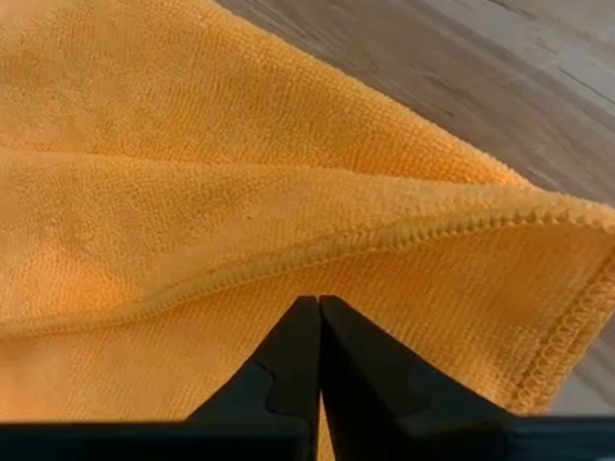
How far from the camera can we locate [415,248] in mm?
135

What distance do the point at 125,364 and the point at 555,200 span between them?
0.14 metres

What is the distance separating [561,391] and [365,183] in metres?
0.08

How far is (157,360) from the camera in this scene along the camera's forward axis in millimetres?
164

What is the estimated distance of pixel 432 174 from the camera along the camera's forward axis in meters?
0.14

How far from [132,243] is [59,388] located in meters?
0.06

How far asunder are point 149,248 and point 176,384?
0.05 m

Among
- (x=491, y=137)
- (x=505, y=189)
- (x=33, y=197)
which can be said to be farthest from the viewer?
(x=33, y=197)

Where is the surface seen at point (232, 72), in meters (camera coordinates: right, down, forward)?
(-0.025, -0.052, 0.165)

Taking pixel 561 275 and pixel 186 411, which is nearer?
pixel 561 275

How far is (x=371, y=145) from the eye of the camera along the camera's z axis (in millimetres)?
147

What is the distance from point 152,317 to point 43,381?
0.05 metres

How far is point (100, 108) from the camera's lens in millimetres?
180

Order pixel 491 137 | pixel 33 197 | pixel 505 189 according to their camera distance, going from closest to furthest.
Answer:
pixel 505 189, pixel 491 137, pixel 33 197

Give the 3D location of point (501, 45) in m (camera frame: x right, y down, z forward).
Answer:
(0.058, -0.056, 0.153)

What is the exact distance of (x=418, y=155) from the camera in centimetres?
14.1

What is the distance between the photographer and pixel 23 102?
7.38 inches

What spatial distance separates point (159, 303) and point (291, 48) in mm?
92

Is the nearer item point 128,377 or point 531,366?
point 531,366

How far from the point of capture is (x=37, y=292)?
16.8cm

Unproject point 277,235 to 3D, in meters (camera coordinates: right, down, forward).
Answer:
(-0.009, 0.002, 0.138)

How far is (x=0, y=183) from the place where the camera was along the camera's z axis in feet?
0.58

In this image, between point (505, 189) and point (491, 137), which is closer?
point (505, 189)
